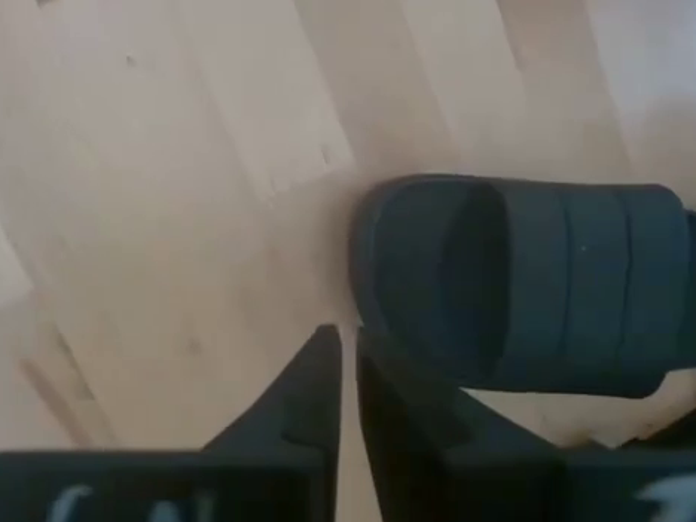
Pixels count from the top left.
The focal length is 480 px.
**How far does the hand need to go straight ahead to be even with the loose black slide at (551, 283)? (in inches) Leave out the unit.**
2.7

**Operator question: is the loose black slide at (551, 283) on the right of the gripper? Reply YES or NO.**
YES.

